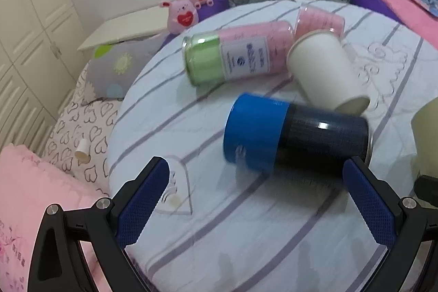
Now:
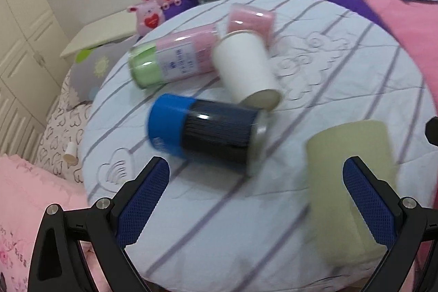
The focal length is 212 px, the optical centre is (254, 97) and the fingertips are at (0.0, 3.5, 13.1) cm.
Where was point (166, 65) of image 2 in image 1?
[233, 61]
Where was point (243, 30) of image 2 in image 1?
[326, 31]
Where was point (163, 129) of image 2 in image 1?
[252, 136]
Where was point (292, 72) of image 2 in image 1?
[365, 81]
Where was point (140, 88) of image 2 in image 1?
[192, 86]
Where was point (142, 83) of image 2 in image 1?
[197, 79]
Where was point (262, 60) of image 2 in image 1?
[348, 64]
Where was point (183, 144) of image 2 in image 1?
[279, 155]
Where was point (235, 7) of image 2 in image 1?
[302, 7]
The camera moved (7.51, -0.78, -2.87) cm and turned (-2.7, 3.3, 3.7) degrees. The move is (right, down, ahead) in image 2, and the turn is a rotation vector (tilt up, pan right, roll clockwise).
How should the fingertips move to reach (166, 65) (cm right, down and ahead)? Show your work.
In image 1: (233, 61)
Lens distortion: too large to triangulate
Depth ≈ 26.0 cm
Right of the camera ≈ -11.6 cm
Down from the camera ≈ -4.2 cm
From the fingertips = (right, down, depth) − fingertips = (-11.6, -4.2, 26.0) − (0.0, 3.5, 13.1) = (-11.6, -7.7, 12.9) cm
Would closing now pinch that exact spot? no
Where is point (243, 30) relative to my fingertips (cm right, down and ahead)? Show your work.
In image 1: (326, 31)
Lens distortion: too large to triangulate
Depth ≈ 24.4 cm
Right of the camera ≈ -1.4 cm
Down from the camera ≈ -8.0 cm
From the fingertips = (right, down, depth) − fingertips = (-1.4, -8.0, 24.4) − (0.0, 3.5, 13.1) = (-1.4, -11.5, 11.3) cm
Would closing now pinch that exact spot? no
